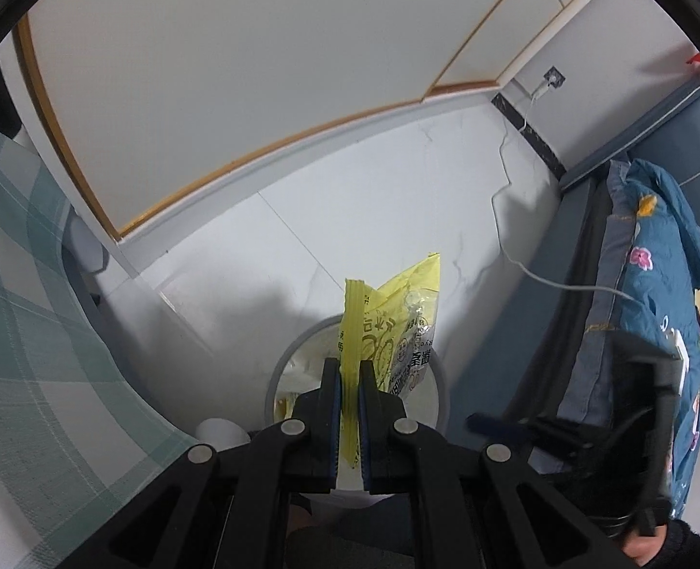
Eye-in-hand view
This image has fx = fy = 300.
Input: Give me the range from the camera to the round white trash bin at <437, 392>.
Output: approximately 320 mm
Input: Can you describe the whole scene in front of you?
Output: My black gripper is holding a yellow plastic wrapper above a round bin on a pale, glossy tiled floor. A green, grey and white checked cloth is on the left, and blue bedding with colourful flowers is on the right. At the back are pale panels with wood-coloured trim and a white cable plugged into a wall socket.
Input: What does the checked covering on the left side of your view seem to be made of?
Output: Woven fabric
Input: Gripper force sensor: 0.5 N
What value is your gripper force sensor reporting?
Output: 0.5 N
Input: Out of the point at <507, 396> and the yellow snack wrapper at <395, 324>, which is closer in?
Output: the yellow snack wrapper at <395, 324>
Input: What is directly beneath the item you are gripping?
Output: A round bin
